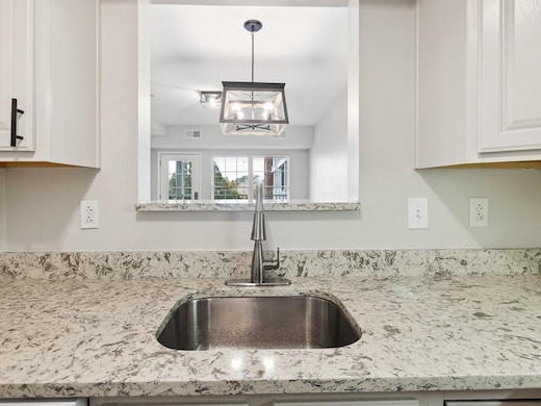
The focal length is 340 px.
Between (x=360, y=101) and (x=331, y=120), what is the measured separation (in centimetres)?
417

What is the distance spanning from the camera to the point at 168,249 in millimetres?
1376

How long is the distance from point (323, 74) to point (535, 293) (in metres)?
3.29

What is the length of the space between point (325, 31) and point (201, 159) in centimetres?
494

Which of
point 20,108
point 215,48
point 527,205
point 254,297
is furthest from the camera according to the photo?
point 215,48

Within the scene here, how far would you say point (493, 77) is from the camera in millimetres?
1024

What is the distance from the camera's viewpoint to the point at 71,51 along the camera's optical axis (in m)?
1.15

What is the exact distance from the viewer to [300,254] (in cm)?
139

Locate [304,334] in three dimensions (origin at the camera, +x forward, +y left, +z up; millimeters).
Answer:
(1192, -119, -462)

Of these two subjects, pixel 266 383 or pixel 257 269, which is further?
pixel 257 269

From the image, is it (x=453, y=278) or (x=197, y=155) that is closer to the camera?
(x=453, y=278)

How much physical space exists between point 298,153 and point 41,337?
683 cm

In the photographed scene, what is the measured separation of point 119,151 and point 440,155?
1.23 m

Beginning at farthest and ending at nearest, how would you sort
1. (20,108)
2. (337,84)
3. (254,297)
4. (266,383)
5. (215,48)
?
1. (337,84)
2. (215,48)
3. (254,297)
4. (20,108)
5. (266,383)

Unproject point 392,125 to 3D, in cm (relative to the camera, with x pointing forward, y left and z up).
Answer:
(143, -51, 32)

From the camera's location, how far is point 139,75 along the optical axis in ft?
4.53

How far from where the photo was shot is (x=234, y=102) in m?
2.81

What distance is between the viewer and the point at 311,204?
55.0 inches

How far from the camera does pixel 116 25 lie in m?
1.37

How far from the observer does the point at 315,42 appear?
303 cm

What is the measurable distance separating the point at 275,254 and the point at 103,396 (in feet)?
2.75

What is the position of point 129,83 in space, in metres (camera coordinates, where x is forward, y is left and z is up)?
(1.37, 0.56, 0.48)

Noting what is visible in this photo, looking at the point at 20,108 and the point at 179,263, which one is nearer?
the point at 20,108
